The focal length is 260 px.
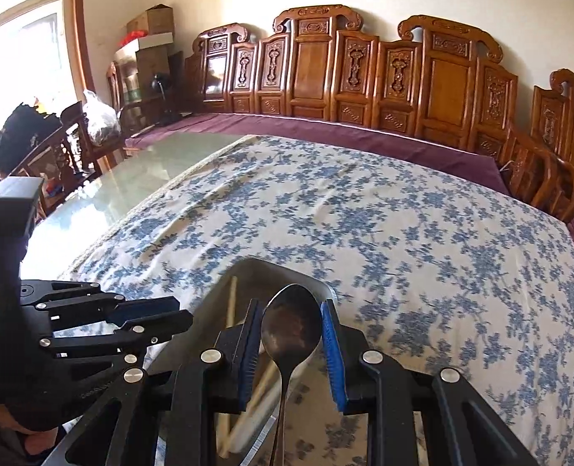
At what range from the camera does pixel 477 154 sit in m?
0.90

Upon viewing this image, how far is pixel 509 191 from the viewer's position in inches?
27.26

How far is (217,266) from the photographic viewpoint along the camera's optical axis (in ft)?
1.16

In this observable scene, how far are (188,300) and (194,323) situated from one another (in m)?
0.08

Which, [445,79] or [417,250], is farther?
[445,79]

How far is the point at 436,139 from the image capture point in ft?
3.32

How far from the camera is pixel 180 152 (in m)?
0.73

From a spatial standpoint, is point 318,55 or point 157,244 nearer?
point 157,244

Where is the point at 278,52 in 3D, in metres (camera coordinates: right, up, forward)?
(-0.052, 1.043, 1.226)

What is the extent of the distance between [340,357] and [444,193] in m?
0.52

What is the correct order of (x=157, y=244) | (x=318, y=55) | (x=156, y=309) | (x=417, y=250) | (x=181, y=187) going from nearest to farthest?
(x=156, y=309)
(x=417, y=250)
(x=157, y=244)
(x=181, y=187)
(x=318, y=55)

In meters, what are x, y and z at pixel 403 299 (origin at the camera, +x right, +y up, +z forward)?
(0.146, -0.082, 0.291)

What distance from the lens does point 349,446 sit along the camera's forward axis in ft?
0.55

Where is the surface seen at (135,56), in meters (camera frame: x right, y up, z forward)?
(-1.089, 1.280, 1.283)

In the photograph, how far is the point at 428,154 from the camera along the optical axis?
0.88 m

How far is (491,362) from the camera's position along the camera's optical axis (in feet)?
0.67

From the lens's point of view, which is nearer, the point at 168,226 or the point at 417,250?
the point at 417,250

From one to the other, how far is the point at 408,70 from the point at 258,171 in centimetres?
97.3

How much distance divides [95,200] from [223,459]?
683 mm

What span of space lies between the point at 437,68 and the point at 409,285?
1.14m

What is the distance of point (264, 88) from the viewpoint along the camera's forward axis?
1363 mm

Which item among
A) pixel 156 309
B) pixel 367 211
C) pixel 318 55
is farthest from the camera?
pixel 318 55

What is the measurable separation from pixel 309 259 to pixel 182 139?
735mm
